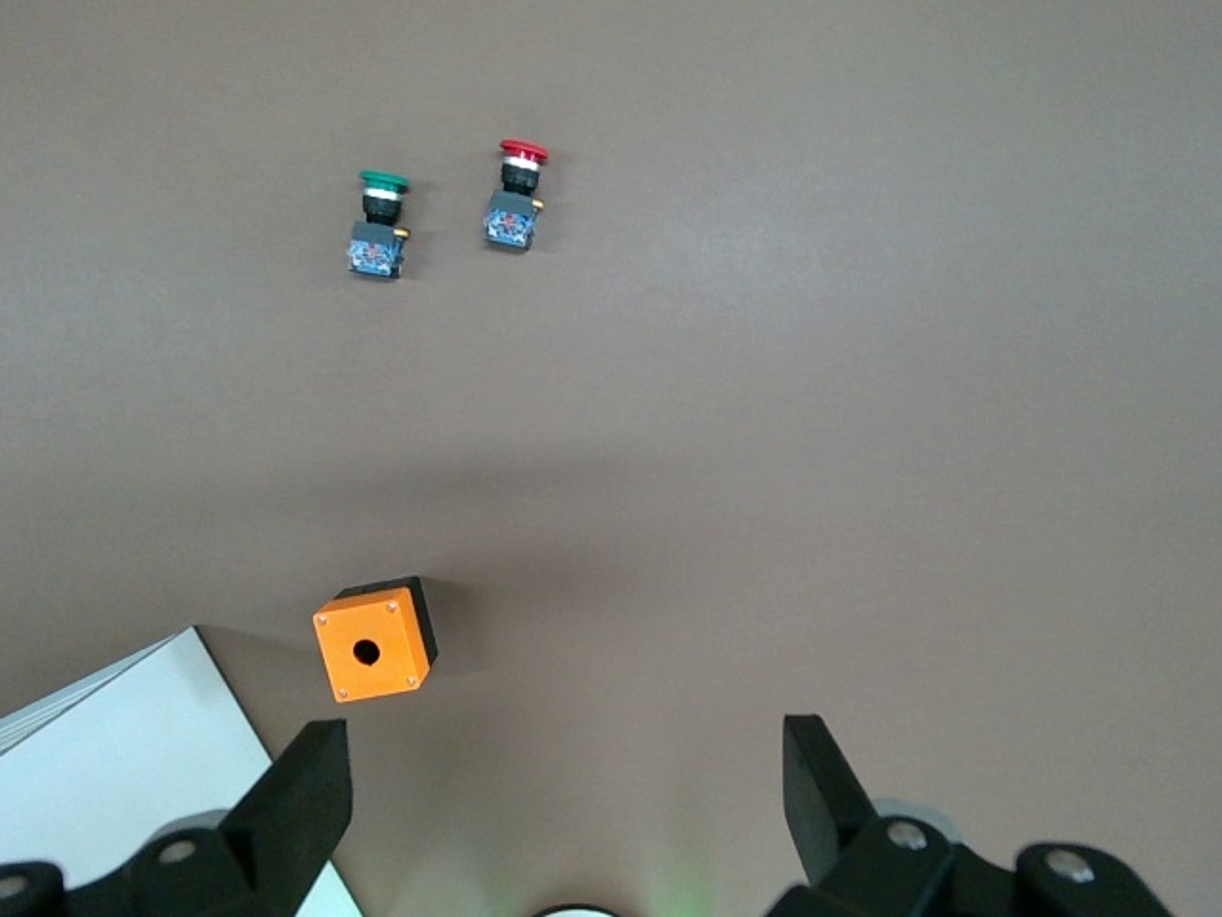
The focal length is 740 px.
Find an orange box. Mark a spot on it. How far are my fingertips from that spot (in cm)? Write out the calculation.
Where the fingertips would meet: at (566, 730), depth ≈ 16.4 cm
Orange box: at (375, 629), depth ≈ 59.2 cm
Forward = object depth - fingertip depth = 59.2 - 16.4 = 42.8 cm
Right of the fingertips ≈ -18.2 cm
Down from the fingertips ≈ 7.5 cm
Straight-line distance = √(forward² + right² + down²) = √(42.8² + (-18.2)² + 7.5²) = 47.1 cm
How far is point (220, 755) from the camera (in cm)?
61.6
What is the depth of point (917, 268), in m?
0.602
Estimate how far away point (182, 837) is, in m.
0.106
